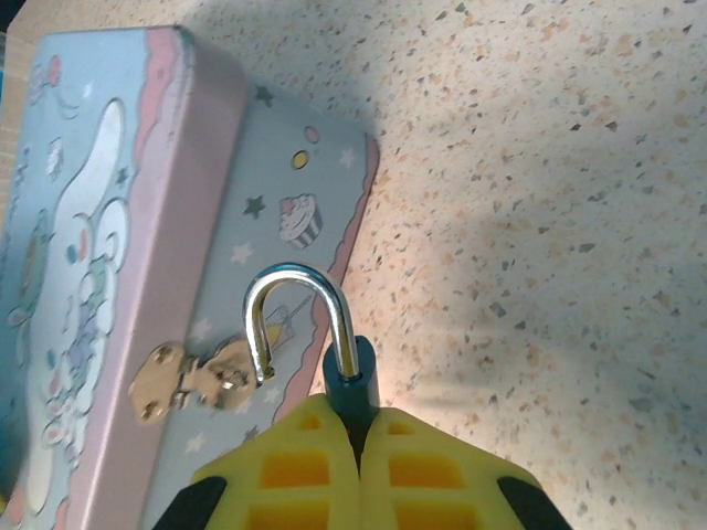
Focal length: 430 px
- what is distance of the point at column 669, row 322 to the camera
Measure in mm.
= 98
- the depth at the padlock at column 351, row 381? Measure in mm.
= 86
- what depth is the point at column 628, row 63 at
Measure in mm.
= 107
- Say the depth of the point at column 369, row 24. Measure in mm.
= 162
- So which is further, the point at column 637, row 179 or the point at column 330, row 122?
= point at column 330, row 122
- Along the viewing direction, how far away is the point at column 452, row 22? Measure in mm.
= 140
- The point at column 495, row 465: less than 200 millimeters from camera?
= Yes.
- Distance of the padlock at column 351, row 381 relative to the point at column 330, row 122? Measure in mm.
= 83
